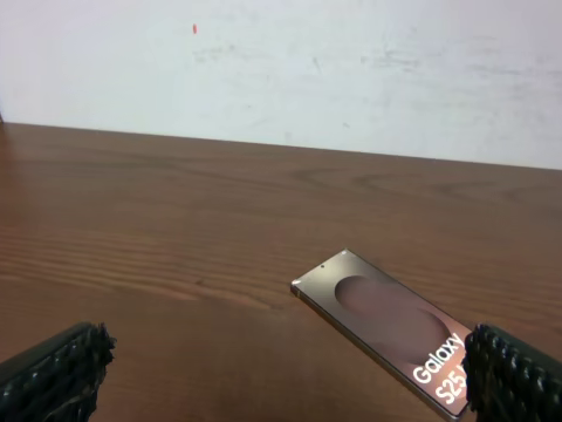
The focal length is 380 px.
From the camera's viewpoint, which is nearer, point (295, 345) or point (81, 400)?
point (81, 400)

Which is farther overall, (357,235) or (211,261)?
(357,235)

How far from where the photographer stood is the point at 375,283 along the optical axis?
0.34 metres

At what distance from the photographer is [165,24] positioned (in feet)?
1.78

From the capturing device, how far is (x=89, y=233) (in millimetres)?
399

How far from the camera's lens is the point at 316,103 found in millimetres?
573

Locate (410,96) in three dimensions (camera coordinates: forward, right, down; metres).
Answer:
(0.551, 0.190, -0.167)

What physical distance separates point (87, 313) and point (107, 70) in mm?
422

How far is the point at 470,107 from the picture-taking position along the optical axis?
1.795 ft

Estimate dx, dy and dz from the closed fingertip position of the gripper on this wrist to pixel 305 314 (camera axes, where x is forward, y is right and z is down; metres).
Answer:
(0.223, 0.019, 0.053)

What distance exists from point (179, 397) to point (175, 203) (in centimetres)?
25.0

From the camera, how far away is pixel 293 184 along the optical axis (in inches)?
19.91

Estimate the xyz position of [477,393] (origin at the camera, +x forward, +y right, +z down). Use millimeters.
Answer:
(95, 50, 47)

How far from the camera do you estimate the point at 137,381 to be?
26.1 cm

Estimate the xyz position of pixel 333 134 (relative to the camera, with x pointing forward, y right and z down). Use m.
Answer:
(0.594, 0.082, -0.120)

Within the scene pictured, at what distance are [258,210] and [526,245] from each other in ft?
0.99

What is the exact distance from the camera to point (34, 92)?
24.36 inches

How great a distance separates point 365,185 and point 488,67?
24.1 cm

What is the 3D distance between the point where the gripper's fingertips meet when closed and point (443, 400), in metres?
0.21

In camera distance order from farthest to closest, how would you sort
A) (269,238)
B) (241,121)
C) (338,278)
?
1. (241,121)
2. (269,238)
3. (338,278)

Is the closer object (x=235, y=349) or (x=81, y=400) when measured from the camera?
(x=81, y=400)

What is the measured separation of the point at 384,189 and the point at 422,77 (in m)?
0.17

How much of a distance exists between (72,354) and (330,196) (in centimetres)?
41.9

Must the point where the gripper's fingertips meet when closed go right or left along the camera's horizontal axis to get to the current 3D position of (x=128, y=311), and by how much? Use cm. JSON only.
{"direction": "left", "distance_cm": 12.6}

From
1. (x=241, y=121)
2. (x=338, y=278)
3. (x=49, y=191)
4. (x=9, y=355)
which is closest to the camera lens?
(x=9, y=355)

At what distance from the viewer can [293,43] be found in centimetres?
53.6

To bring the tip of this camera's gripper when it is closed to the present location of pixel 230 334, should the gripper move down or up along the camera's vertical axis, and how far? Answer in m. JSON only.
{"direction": "down", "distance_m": 0.063}
